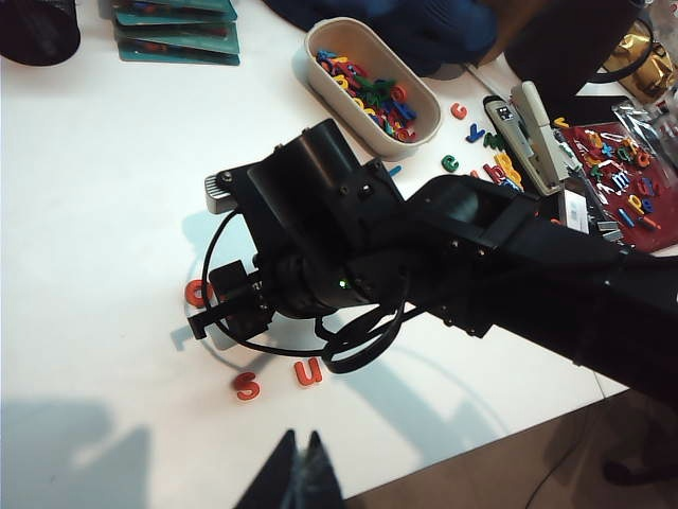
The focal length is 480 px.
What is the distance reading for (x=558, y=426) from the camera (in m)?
1.352

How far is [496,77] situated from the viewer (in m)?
0.754

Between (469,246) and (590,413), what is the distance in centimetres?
143.6

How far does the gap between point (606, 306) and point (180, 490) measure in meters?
0.339

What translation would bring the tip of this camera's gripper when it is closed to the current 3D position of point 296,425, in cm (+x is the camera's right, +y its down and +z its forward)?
(-3.7, 11.4, 33.5)

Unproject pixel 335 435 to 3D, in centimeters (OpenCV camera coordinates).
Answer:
(-1.2, 16.3, 43.9)

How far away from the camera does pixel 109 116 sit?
482 millimetres

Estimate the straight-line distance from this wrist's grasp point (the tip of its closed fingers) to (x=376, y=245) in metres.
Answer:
0.159

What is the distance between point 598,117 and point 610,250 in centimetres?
70.4

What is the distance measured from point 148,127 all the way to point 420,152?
1.072 feet

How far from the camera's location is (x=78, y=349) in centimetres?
39.0

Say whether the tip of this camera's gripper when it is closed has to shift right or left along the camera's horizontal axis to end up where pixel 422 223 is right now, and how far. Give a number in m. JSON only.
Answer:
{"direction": "right", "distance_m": 0.044}

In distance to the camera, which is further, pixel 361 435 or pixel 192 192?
pixel 192 192

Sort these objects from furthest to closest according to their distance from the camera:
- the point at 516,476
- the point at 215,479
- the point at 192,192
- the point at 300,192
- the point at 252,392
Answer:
the point at 516,476 > the point at 192,192 > the point at 252,392 > the point at 215,479 > the point at 300,192

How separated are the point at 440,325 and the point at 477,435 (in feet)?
0.384

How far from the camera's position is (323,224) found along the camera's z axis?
0.272m

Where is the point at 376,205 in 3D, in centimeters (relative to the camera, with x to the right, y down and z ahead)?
(1.6, -2.8, 27.0)

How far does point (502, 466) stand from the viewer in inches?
48.83

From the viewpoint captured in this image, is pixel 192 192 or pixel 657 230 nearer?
pixel 192 192

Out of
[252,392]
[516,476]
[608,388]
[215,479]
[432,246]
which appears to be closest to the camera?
[432,246]

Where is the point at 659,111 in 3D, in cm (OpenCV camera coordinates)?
(56.6, -26.1, 87.7)

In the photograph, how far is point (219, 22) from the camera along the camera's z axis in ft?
1.809

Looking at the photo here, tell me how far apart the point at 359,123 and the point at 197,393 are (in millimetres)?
348

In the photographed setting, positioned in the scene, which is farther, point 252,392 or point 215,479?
point 252,392

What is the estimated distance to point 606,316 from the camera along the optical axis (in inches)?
7.76

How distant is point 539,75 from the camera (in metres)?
0.747

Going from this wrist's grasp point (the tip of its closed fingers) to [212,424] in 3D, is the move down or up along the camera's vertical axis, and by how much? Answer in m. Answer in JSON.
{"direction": "down", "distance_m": 0.104}
